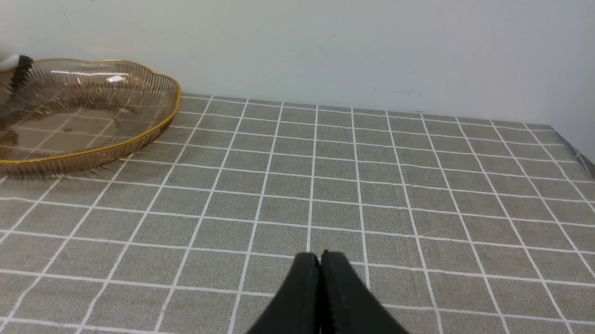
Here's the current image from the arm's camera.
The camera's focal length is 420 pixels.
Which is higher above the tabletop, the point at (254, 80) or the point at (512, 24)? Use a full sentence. The one that's higher is the point at (512, 24).
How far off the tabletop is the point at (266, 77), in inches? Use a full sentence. Relative to the tabletop, the height of the point at (266, 77) is 1.3 inches.
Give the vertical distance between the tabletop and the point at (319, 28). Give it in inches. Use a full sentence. The point at (319, 28) is 4.0 inches above the tabletop.
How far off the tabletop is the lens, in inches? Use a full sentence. The camera is 9.2 inches above the tabletop.
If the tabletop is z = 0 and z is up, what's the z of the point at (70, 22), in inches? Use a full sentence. Measured up from the tabletop, the point at (70, 22) is at 3.3 inches.
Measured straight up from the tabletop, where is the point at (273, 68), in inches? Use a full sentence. The point at (273, 68) is 1.8 inches above the tabletop.
